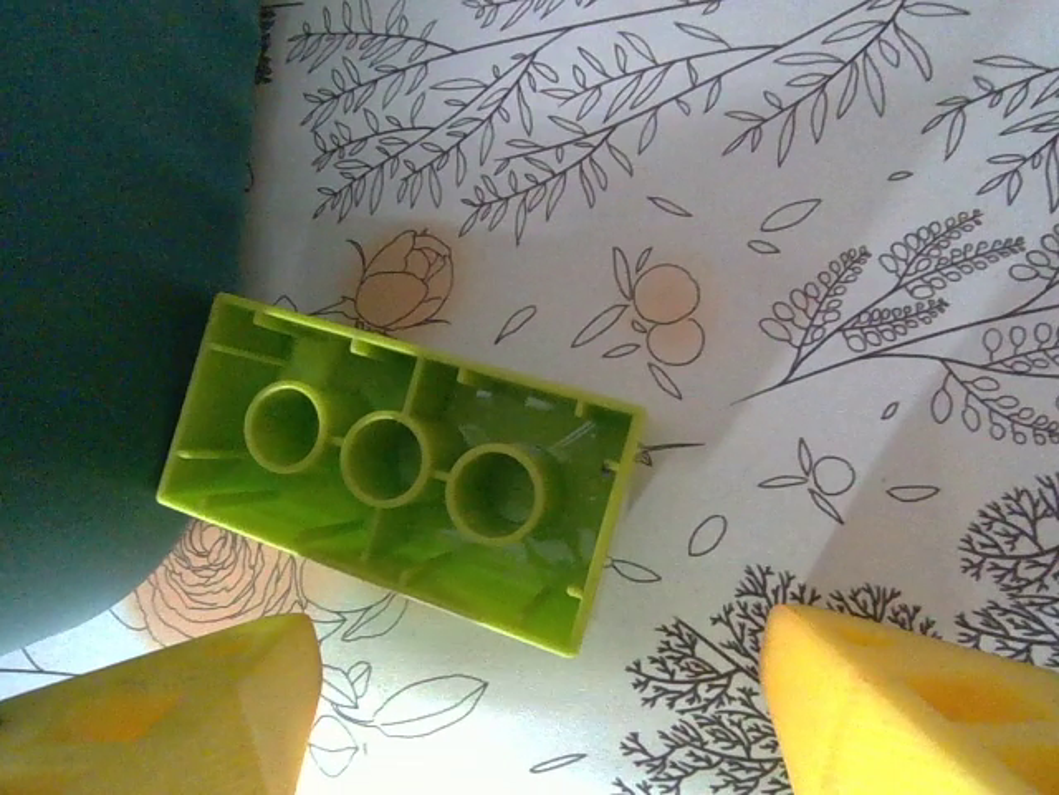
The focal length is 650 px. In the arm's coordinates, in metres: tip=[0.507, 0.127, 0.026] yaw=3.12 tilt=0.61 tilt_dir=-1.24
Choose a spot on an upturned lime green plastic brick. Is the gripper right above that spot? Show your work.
Upturned lime green plastic brick: at (399, 472)
Going straight down, the gripper lands at: (542, 643)
Error right in the picture: about -0.026 m
Error up in the picture: about 0.024 m
Picture right, in the arm's axes = (cos(yaw), sin(yaw)) = (cos(3.12), sin(3.12)) = (-1.000, 0.022)
Picture up, in the arm's axes = (-sin(yaw), cos(yaw)) = (-0.022, -1.000)
Move = error right * picture right + error up * picture up = -0.026 * (-1.000, 0.022) + 0.024 * (-0.022, -1.000) = (0.025, -0.025) m
Target = tip + move = (0.507, 0.127) + (0.025, -0.025) = (0.532, 0.102) m
Length of the move = sqrt(0.025^2 + (-0.025)^2) = 0.035 m
Lined up (within 0.02 m)? 0.035 >= 0.02, so no
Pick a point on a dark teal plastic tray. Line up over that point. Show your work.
Dark teal plastic tray: at (100, 249)
Going straight down, the gripper lands at: (542, 643)
Error right in the picture: about -0.052 m
Error up in the picture: about 0.054 m
Picture right, in the arm's axes = (cos(yaw), sin(yaw)) = (cos(3.12), sin(3.12)) = (-1.000, 0.022)
Picture up, in the arm's axes = (-sin(yaw), cos(yaw)) = (-0.022, -1.000)
Move = error right * picture right + error up * picture up = -0.052 * (-1.000, 0.022) + 0.054 * (-0.022, -1.000) = (0.051, -0.055) m
Target = tip + move = (0.507, 0.127) + (0.051, -0.055) = (0.558, 0.072) m
Length of the move = sqrt(0.051^2 + (-0.055)^2) = 0.075 m
Lined up before the move (within 0.02 m)? 0.075 >= 0.02, so no
